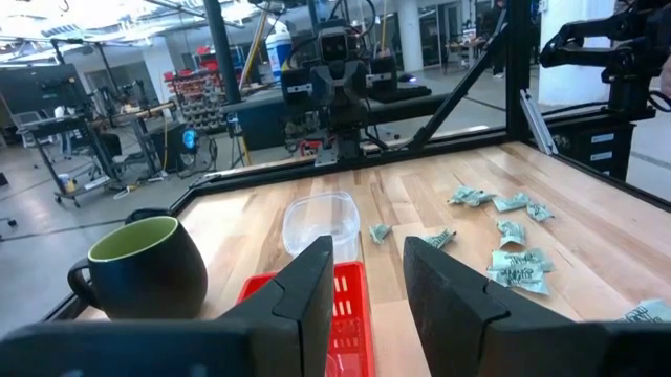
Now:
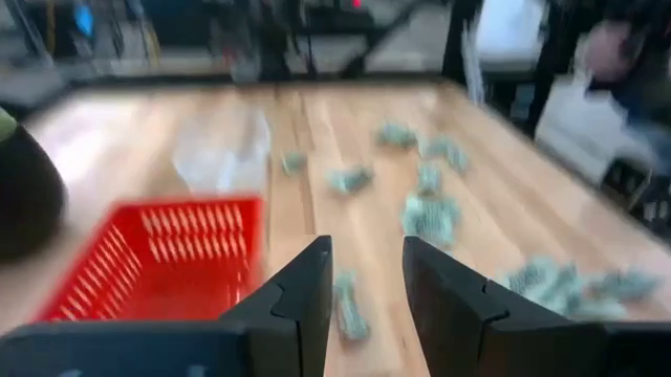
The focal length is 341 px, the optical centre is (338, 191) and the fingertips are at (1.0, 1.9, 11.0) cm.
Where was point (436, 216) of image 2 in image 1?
[525, 266]
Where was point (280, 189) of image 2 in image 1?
[372, 258]
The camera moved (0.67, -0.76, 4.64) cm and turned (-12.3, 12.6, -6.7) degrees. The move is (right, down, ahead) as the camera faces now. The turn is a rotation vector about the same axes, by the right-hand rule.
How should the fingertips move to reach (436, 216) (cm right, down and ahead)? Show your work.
Match in image 1: (525, 266)
Lens distortion: small, but the point shifts too little to triangulate reliably
Depth by eye ≈ 30.4 cm
Right of the camera = (x - centre x) * depth / focal length = (436 - 338) * 30.4 / 341 = 8.7 cm
Down from the camera = (y - centre y) * depth / focal length = (216 - 191) * 30.4 / 341 = 2.2 cm
From the fingertips = (right, down, depth) - fingertips = (8.7, 2.2, 30.4) - (1.0, 1.9, 11.0) = (7.7, 0.3, 19.4) cm
If I closed now, would that point be between the fingertips? no
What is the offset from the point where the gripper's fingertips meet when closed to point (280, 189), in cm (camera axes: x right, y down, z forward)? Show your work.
Match in image 1: (372, 258)
Lens distortion: small
Without the rotation = (372, 258) rotated by (12.3, -12.6, 6.7) degrees = (293, 183)
Disparity in x = 293 - 280 = 13 px
Pixels from centre = 293 - 338 = -45 px
Depth = (focal length * move right - pixels from centre * move ahead) / disparity = (341 * 0.67 - (-45) * 4.64) / 13 = (228.47 - (-208.8)) / 13 = 437.27 / 13 = 33.6 cm
Right of the camera = (x - centre x) * depth / focal length = (280 - 338) * 33.6 / 341 = -5.7 cm
Down from the camera = (y - centre y) * depth / focal length = (189 - 191) * 33.6 / 341 = -0.2 cm
From the fingertips = (right, down, depth) - fingertips = (-5.7, -0.2, 33.6) - (1.0, 1.9, 11.0) = (-6.7, -2.1, 22.6) cm
If I closed now, would that point be between the fingertips? no
